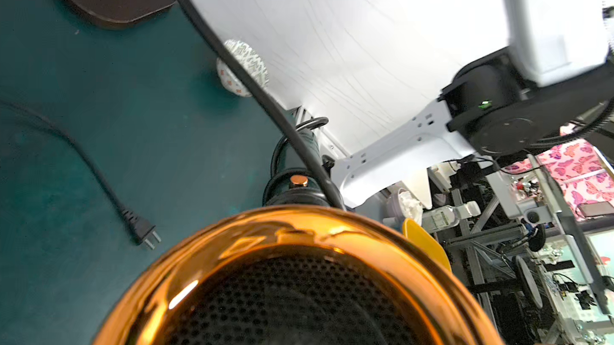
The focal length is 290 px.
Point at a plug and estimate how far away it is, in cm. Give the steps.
Location: (142, 229)
Opposite edges: (134, 212), (152, 249)
Span in pixels = sqrt((152 - 134)**2 + (249 - 212)**2) = 41 px
True span ~ 4.9 cm
Depth = focal length * true span / span in pixels = 290 * 4.9 / 41 = 34.7 cm
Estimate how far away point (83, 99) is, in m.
0.376
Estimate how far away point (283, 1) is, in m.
0.602
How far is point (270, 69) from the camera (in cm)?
71.2
